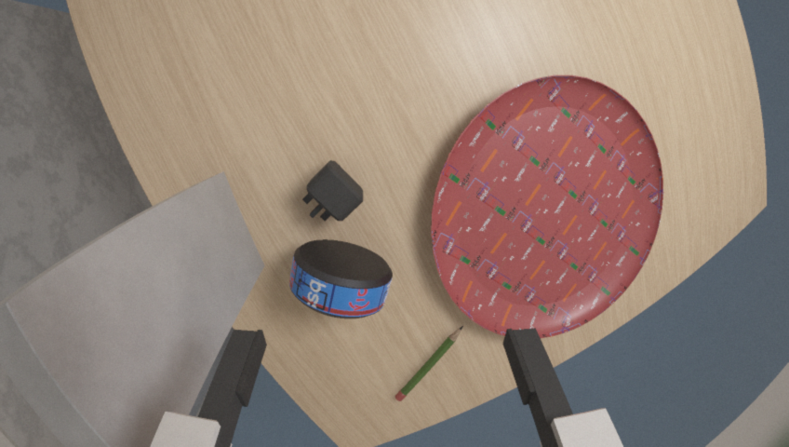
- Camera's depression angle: 72 deg
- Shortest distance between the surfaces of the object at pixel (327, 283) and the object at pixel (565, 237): 0.041 metres
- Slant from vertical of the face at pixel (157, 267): 0 deg
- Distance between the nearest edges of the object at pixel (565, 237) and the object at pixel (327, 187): 0.060 metres
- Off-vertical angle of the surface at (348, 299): 80 deg
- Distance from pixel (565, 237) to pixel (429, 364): 0.205 metres
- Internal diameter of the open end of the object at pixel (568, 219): 0.277 metres
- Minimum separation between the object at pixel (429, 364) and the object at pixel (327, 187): 0.178 metres
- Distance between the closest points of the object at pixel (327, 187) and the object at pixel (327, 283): 0.019 metres
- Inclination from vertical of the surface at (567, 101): 66 deg
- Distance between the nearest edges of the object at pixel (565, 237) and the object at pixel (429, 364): 0.023 metres
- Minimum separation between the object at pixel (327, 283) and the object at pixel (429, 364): 0.107 metres
